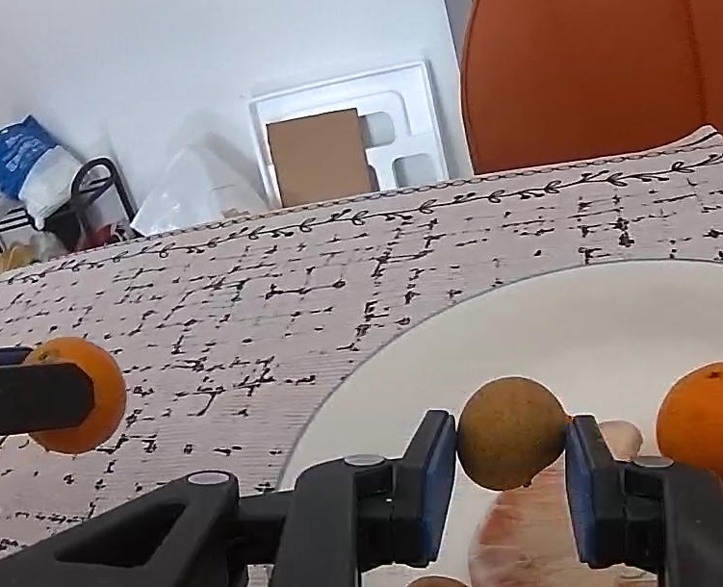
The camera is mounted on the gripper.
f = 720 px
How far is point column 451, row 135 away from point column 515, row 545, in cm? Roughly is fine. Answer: That's roughly 160 cm.
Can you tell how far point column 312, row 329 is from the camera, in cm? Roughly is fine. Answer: I'd say 37 cm.
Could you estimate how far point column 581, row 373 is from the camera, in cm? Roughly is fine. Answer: It's 26 cm away.
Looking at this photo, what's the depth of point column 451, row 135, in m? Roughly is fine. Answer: Somewhere near 1.71 m.
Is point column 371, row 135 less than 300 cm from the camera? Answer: Yes.
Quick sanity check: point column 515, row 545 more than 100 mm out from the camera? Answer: Yes.
